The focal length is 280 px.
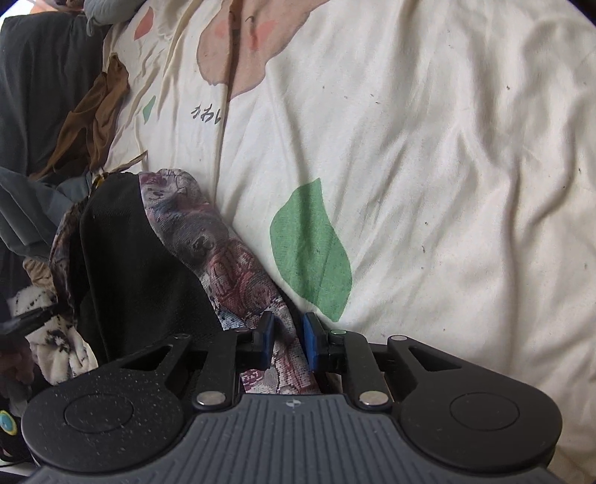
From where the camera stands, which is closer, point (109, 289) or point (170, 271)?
point (170, 271)

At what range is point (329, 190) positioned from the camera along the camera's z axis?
5.89 inches

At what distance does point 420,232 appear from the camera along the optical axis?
120mm

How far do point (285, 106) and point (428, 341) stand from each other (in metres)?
0.168

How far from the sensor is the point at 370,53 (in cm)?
13.5

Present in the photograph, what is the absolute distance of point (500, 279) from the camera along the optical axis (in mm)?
94

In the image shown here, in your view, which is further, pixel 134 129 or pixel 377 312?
pixel 134 129

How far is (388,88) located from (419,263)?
9.7 centimetres

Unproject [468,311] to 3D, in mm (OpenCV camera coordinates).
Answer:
(76, 25, 103)

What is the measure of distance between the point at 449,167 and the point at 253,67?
0.182 metres

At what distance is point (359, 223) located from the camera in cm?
13.9

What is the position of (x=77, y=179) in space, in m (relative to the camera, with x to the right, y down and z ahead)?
(-0.466, -0.158, 0.441)

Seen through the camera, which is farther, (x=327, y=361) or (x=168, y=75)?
(x=168, y=75)

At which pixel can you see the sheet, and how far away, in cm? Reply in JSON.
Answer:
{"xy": [428, 168], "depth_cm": 11.7}

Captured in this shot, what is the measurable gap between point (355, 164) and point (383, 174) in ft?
0.056

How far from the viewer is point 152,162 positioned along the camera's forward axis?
0.300 meters

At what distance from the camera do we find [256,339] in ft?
0.328

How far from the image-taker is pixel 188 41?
0.917ft
